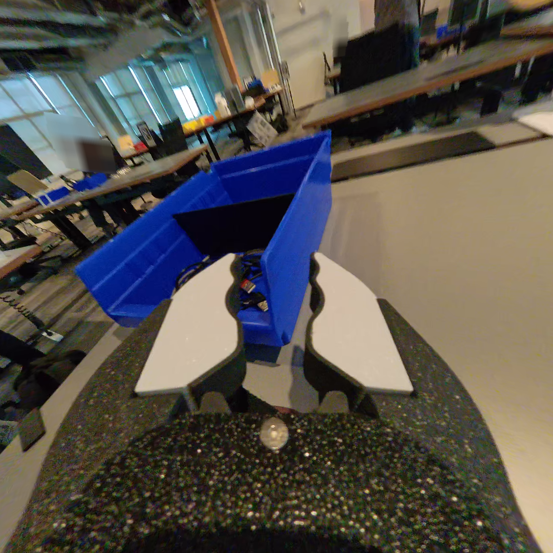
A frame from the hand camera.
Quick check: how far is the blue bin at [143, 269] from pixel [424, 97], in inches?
77.1in
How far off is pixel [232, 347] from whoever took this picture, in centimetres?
7.4cm
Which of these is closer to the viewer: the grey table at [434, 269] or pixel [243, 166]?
the grey table at [434, 269]
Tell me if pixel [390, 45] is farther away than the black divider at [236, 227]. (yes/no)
yes
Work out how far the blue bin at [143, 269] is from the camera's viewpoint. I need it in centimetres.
28.5cm
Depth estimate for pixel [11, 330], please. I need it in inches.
85.2in
